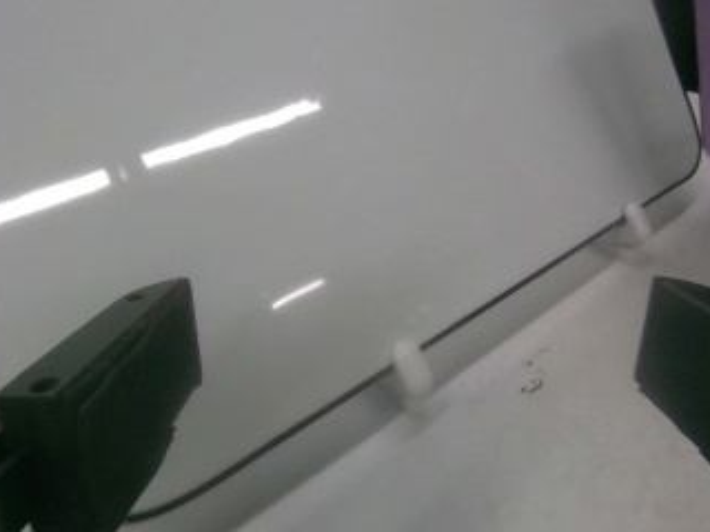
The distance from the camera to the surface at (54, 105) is 15.1 cm.
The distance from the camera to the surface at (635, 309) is 25.0 cm.
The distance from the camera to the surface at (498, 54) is 23.4 cm.
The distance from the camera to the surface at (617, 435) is 19.6 cm.
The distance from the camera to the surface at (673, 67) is 30.7 cm.
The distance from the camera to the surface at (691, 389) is 7.8 cm.
